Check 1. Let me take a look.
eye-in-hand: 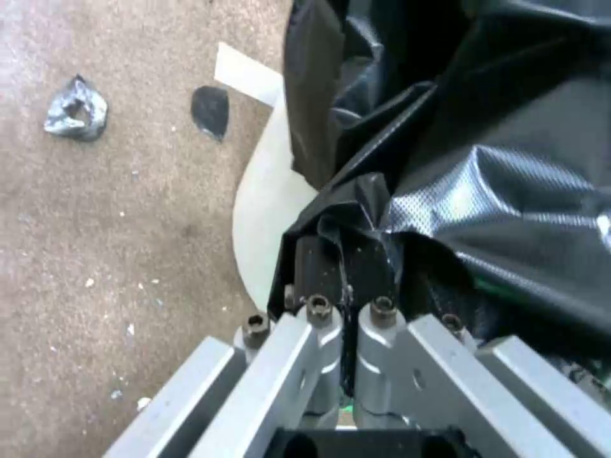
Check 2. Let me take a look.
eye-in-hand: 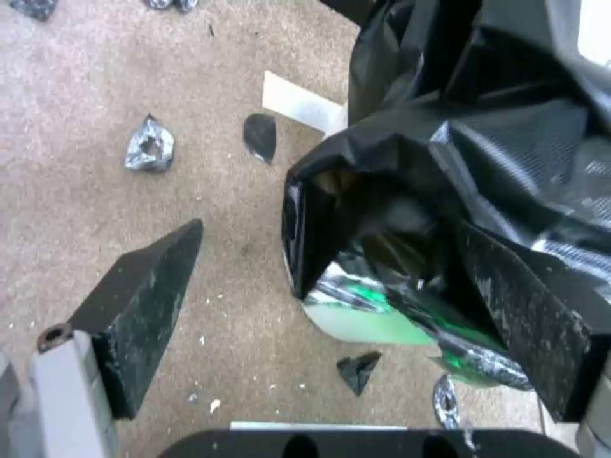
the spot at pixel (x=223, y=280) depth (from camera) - 39.1 centimetres
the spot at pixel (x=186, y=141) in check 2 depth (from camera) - 40.6 centimetres
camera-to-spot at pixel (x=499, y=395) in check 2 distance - 54.9 centimetres
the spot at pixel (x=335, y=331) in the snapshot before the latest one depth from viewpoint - 10.0 centimetres
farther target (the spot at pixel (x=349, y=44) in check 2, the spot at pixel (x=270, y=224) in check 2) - the spot at pixel (x=349, y=44) in check 2
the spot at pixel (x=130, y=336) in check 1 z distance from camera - 32.2 centimetres
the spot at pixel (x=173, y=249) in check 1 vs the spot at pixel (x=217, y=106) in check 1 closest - the spot at pixel (x=173, y=249) in check 1
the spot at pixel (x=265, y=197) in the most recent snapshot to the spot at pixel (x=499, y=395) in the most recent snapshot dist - 48.8 centimetres
